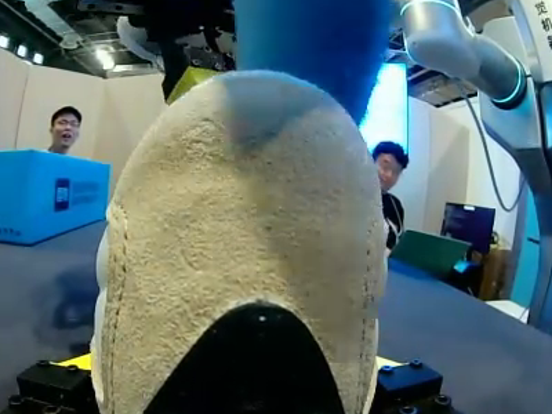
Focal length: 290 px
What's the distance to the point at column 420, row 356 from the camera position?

181 millimetres, roughly.

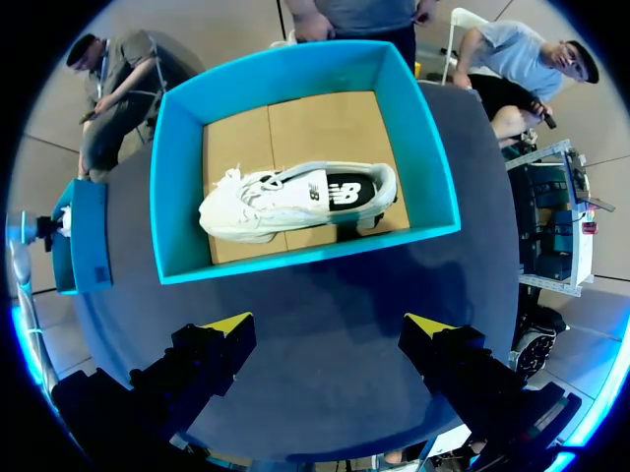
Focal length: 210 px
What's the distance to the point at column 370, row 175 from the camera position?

266 millimetres, roughly.

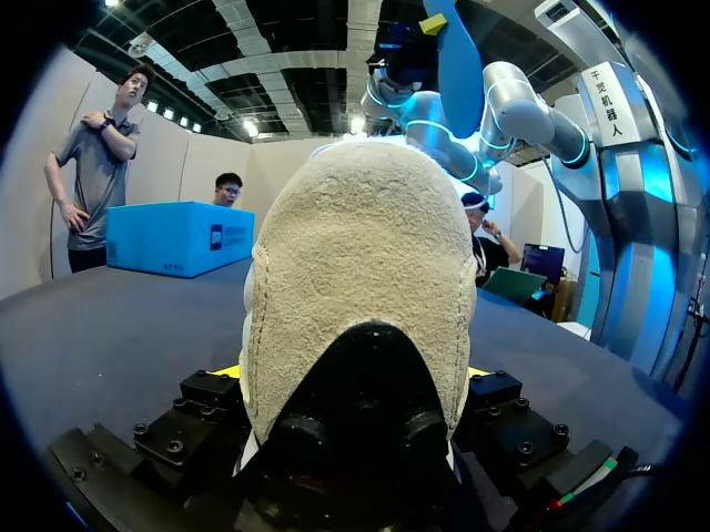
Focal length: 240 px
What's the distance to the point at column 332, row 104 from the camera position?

4505 millimetres, roughly.

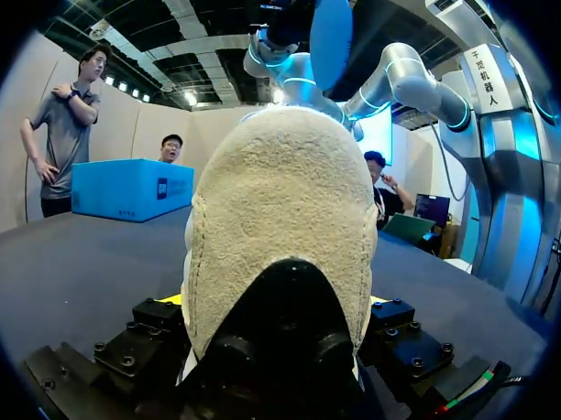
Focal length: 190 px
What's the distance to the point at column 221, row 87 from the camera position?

4818 millimetres, roughly.

